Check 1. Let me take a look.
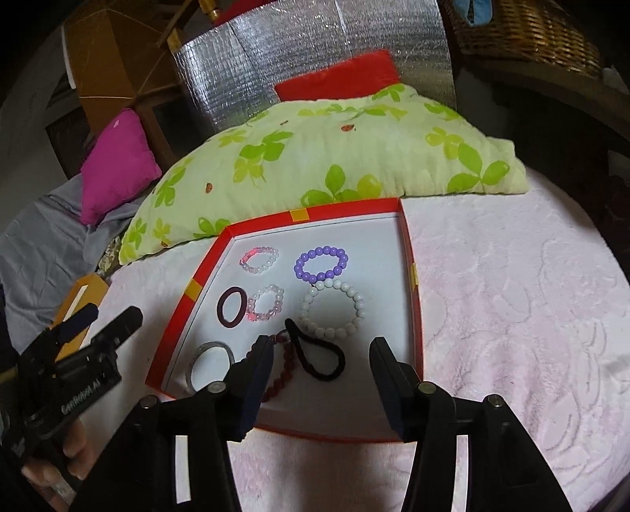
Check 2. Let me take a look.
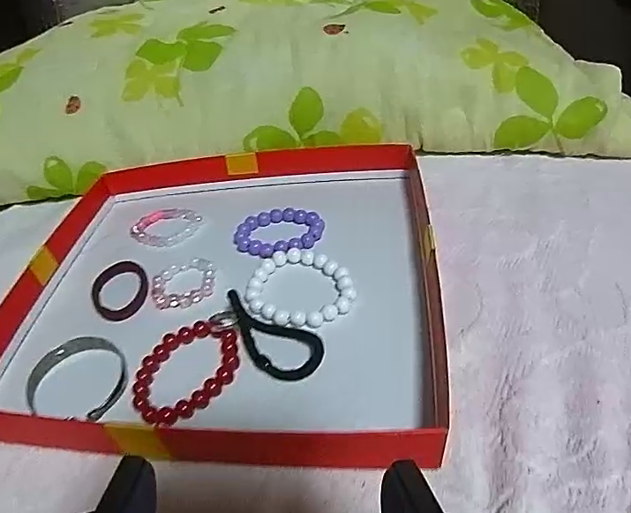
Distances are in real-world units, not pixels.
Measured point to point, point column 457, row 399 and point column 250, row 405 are 4.1in apart.
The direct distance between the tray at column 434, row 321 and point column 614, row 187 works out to 10.4in.
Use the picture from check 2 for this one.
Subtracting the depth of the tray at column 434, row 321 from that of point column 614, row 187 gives 5.7in.
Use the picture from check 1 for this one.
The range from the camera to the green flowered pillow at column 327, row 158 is 12.5in.
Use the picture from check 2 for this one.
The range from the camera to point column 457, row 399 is 10.1in.
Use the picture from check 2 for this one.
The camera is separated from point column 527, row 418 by 9.6in.
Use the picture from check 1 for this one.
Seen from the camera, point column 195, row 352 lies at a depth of 9.5in.
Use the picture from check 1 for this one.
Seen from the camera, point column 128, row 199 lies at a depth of 24.0in.
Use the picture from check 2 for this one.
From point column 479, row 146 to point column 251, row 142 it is 7.9in.
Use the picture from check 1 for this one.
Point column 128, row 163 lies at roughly 21.6in from the camera.
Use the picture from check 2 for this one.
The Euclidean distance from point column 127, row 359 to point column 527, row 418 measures 8.6in.
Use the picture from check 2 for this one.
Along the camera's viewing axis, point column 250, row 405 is 10.2in out.
